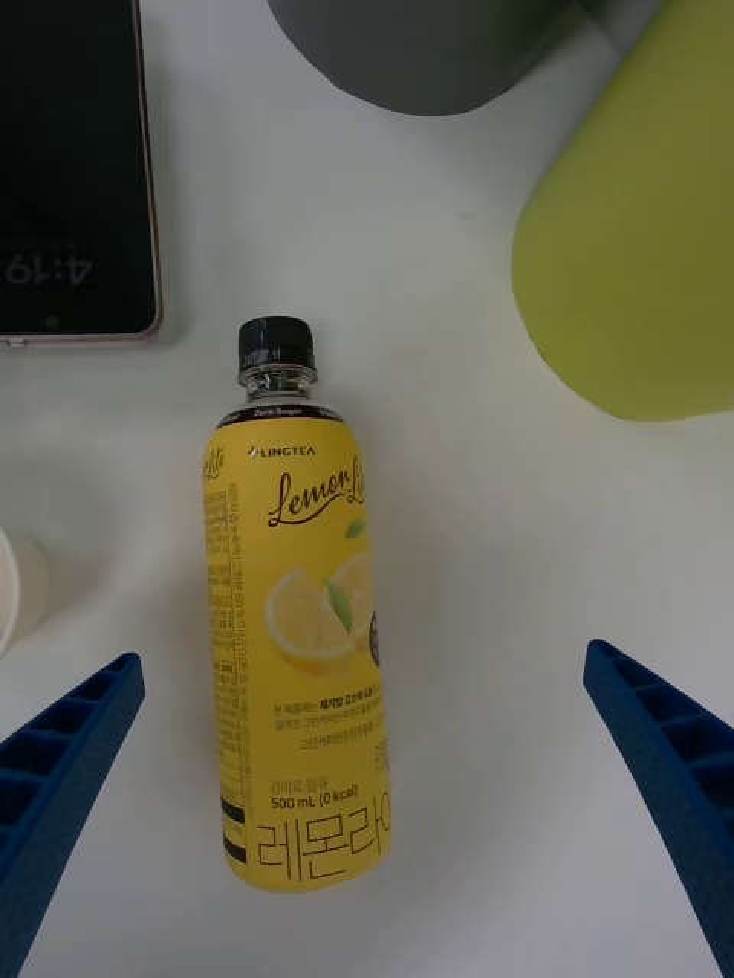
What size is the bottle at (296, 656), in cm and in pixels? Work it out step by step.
Physical span: about 20.3 cm
Endpoints: (276, 319), (311, 889)
Span in the image = sqrt((311 - 276)^2 + (889 - 319)^2) = 571 px
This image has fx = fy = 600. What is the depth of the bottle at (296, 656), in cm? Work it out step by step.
Distance = focal length * physical span / span in the image = 600 * 20.3 / 571 = 21.3 cm
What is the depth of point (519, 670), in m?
0.292
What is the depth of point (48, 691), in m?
0.240
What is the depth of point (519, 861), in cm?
28.1
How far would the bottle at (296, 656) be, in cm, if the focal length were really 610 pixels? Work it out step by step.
Distance = focal length * physical span / span in the image = 610 * 20.3 / 571 = 21.7 cm
